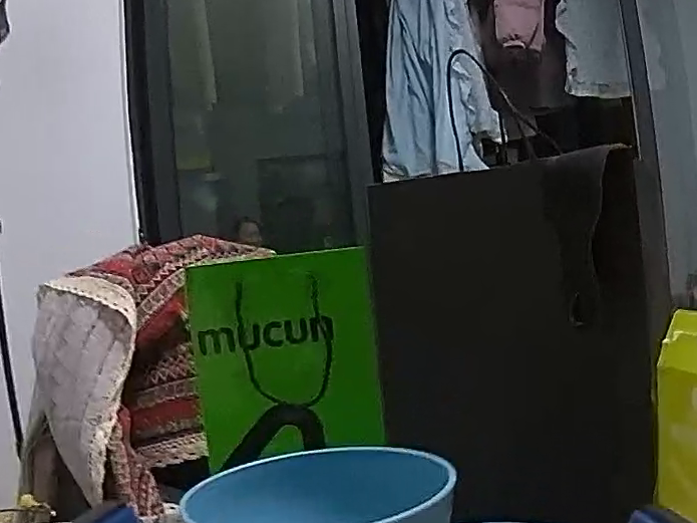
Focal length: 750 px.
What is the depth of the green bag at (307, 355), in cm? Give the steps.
Actual size ≈ 17.2 cm
Endpoints: (196, 369), (375, 348)
Size in the image = √((375 − 196)² + (369 − 348)²) = 180 px
Distance = focal length × actual size / size in the image = 750 × 17.2 / 180 = 71.7 cm
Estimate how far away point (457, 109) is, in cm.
274.1
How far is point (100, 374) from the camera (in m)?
1.144
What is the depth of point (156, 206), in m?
2.118
